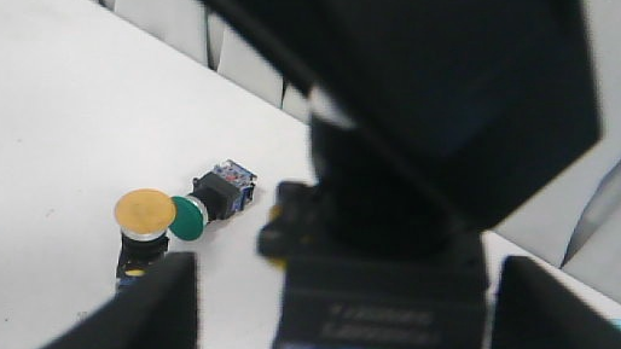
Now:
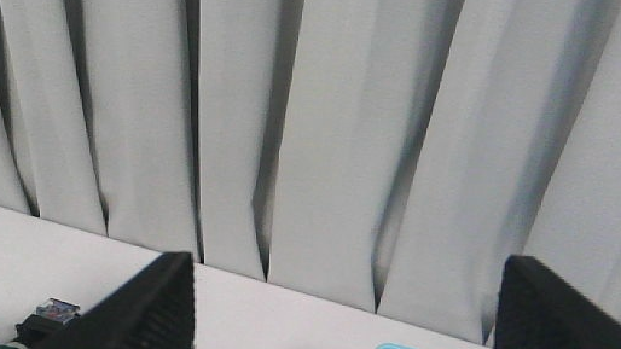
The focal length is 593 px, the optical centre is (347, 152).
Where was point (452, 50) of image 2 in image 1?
out of view
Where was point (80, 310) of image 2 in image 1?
[257, 181]
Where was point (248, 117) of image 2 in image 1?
hidden
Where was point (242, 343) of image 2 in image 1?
hidden
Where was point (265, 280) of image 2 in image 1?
hidden
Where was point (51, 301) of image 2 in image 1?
[228, 162]
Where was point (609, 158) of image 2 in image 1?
out of view
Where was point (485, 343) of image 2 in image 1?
out of view
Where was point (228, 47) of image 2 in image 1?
out of view
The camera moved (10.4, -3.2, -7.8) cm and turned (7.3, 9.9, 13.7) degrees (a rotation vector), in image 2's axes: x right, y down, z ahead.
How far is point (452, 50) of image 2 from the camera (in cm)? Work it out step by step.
In image 1: out of view, so can't triangulate
Depth: about 48.6 cm
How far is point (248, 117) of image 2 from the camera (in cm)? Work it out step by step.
In image 1: hidden, so can't triangulate
Depth: about 55.7 cm
